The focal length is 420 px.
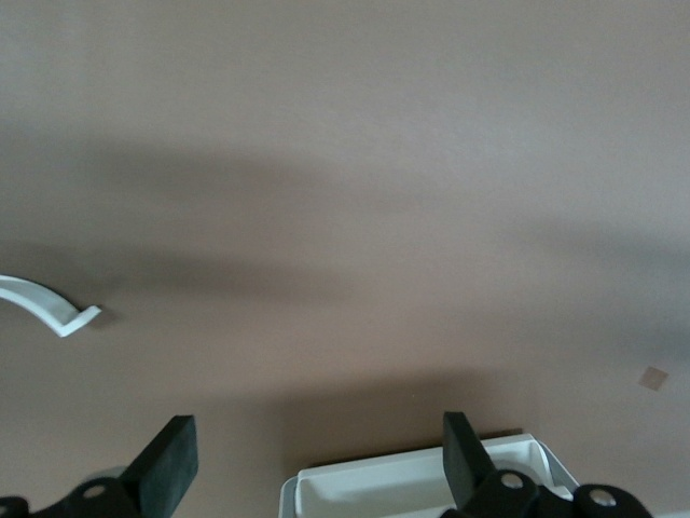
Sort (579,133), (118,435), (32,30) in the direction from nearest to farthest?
(32,30) → (579,133) → (118,435)

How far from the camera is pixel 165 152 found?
1.097 feet

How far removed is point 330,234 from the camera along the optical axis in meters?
0.369

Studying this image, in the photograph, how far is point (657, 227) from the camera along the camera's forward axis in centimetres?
40.5

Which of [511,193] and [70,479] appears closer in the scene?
[511,193]

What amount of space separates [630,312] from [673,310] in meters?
0.049

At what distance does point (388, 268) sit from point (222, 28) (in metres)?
0.236

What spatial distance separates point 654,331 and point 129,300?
0.521m

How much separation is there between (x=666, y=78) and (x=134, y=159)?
46.1cm

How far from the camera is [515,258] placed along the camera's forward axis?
39.6cm

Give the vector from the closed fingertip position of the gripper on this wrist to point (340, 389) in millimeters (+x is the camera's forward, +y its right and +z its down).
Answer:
(248, 2, 61)

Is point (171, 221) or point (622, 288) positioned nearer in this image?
point (171, 221)

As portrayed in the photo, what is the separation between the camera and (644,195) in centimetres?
39.4

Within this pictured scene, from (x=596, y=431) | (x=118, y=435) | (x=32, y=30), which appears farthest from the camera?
(x=596, y=431)

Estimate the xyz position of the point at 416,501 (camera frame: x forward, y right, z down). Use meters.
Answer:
(0.430, 0.071, 0.246)

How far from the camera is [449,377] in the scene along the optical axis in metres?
0.422

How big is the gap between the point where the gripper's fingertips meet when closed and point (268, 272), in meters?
0.223

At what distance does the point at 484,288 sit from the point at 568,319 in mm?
100

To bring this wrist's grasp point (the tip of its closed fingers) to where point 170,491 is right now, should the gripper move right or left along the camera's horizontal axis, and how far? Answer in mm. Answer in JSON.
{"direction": "left", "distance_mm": 45}

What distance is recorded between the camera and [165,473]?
0.124 meters

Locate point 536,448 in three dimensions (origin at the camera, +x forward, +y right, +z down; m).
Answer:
(0.424, 0.192, 0.189)

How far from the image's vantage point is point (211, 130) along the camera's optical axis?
0.334 metres

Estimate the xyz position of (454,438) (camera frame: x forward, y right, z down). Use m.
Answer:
(0.130, 0.033, 0.055)

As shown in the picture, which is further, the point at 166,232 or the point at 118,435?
the point at 118,435

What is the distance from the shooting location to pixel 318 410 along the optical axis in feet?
1.364

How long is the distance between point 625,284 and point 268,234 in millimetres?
355

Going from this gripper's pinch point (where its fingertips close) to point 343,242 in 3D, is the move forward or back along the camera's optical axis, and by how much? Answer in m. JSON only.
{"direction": "forward", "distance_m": 0.208}
